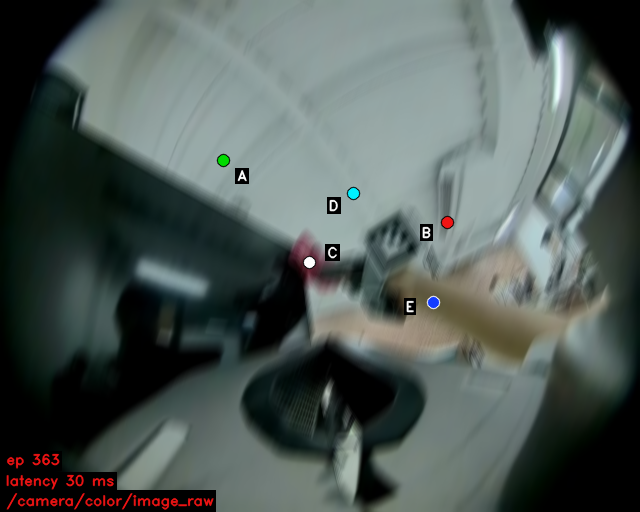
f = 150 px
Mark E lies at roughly 0.6ft from the camera.
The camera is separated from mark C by 0.9ft.
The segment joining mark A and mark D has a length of 4.3ft.
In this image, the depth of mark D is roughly 5.1ft.
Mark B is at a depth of 5.8ft.
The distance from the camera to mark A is 3.4ft.
